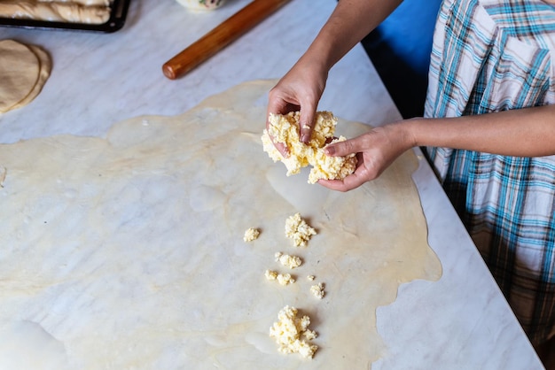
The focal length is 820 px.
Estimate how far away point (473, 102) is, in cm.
125.0
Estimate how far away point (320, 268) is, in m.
1.17
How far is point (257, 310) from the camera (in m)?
1.13
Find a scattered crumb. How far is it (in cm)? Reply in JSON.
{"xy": [293, 333], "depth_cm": 109.1}
